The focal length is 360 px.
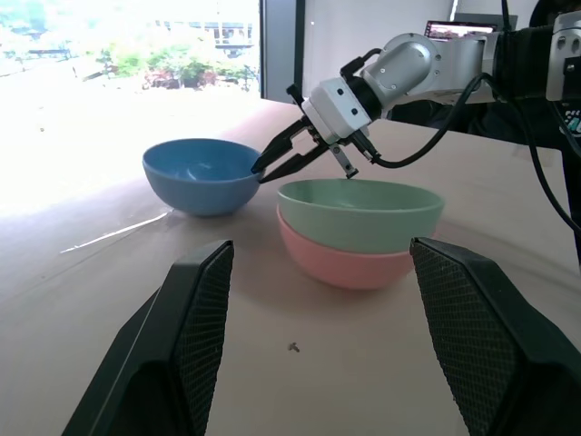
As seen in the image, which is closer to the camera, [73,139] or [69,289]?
[69,289]

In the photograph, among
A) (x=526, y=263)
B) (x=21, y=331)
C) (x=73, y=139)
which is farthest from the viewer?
(x=73, y=139)

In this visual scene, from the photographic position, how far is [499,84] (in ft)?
1.012

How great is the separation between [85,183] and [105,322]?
0.252 meters

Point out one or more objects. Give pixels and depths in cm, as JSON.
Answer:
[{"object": "pink bowl", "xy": [345, 262], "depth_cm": 25.6}]

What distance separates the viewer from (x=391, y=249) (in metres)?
0.248

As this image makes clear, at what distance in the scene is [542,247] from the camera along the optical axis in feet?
1.176

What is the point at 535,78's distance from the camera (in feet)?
0.961

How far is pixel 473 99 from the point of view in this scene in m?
0.327

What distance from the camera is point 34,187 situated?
0.430 meters

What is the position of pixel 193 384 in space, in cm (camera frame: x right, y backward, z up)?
(-1.8, -6.5, -3.0)

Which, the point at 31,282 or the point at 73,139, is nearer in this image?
the point at 31,282

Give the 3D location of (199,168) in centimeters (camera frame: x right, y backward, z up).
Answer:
(-11.2, -43.9, 6.2)

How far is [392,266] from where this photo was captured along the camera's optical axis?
0.257 m

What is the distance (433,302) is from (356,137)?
0.231 m

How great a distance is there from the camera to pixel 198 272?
75mm

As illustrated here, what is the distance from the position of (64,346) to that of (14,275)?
10.5cm

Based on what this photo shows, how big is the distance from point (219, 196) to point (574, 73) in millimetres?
314
